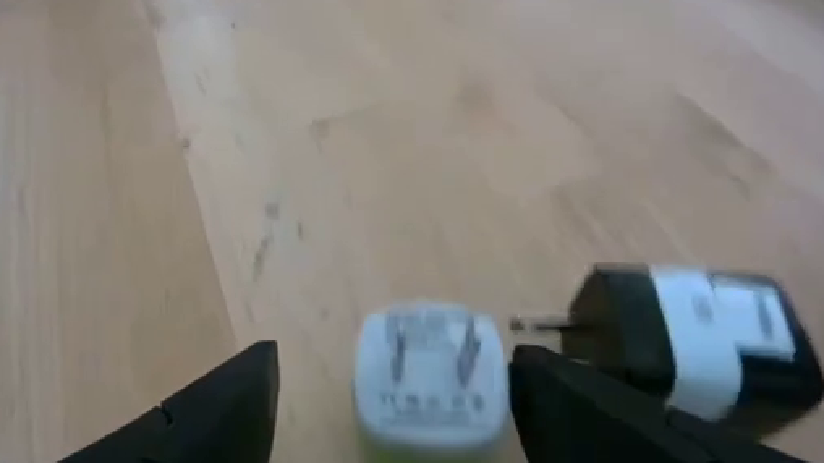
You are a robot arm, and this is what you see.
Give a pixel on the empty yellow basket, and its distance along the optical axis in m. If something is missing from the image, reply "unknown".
unknown
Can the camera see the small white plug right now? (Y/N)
Y
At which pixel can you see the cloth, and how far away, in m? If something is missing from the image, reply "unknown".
unknown
